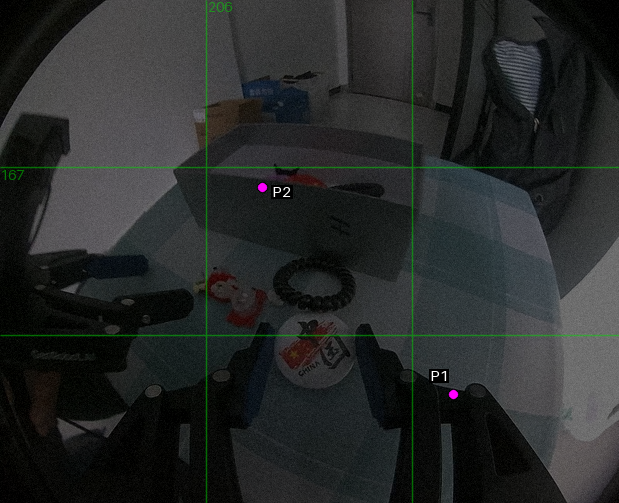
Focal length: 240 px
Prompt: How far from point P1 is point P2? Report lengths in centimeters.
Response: 14.1

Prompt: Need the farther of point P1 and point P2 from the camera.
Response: point P2

